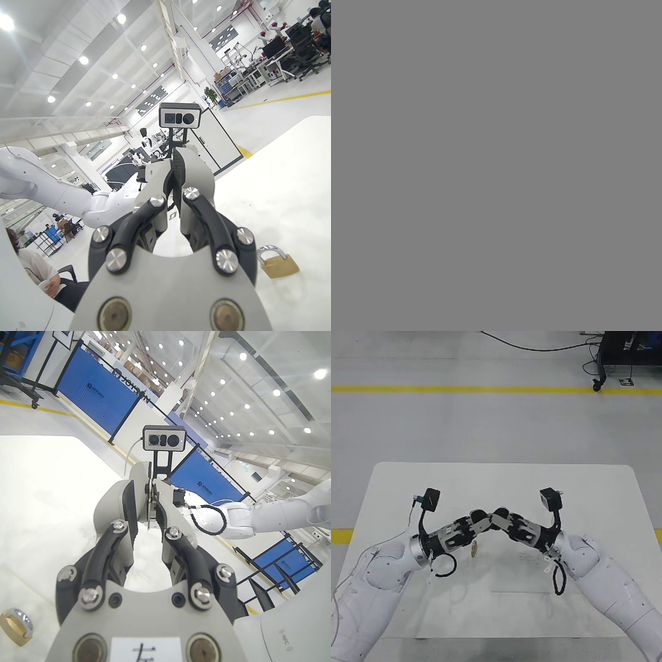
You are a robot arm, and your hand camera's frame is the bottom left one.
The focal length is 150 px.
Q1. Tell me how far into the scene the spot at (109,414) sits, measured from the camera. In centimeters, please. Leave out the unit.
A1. 271.6

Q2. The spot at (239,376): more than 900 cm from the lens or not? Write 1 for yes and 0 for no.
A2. 0

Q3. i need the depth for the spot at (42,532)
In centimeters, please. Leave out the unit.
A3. 26.2

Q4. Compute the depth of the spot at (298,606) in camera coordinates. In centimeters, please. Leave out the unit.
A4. 29.8

